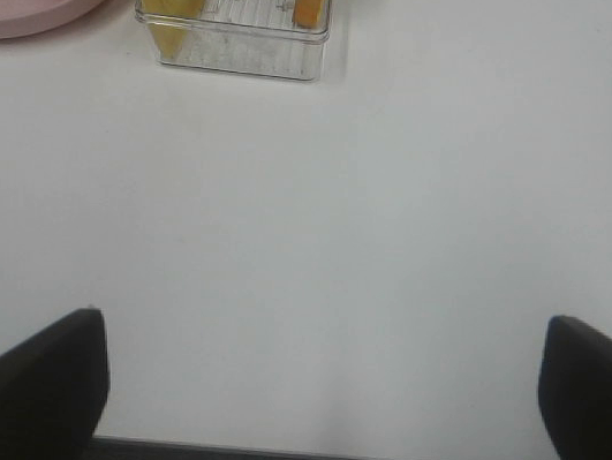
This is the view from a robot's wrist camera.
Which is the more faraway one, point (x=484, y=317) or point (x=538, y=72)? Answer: point (x=538, y=72)
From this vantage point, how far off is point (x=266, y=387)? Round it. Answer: 32 cm
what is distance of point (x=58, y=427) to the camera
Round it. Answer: 10 cm
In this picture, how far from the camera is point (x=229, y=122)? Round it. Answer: 40 cm
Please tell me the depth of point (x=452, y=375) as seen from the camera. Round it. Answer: 33 cm
